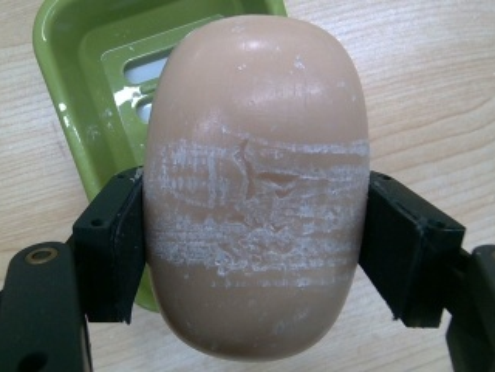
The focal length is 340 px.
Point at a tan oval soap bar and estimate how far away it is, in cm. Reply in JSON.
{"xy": [257, 172], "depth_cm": 6.9}
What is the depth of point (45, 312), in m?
0.054
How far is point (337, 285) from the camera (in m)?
0.078
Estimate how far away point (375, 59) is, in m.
0.159
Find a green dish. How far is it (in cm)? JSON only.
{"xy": [104, 42], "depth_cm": 14.3}
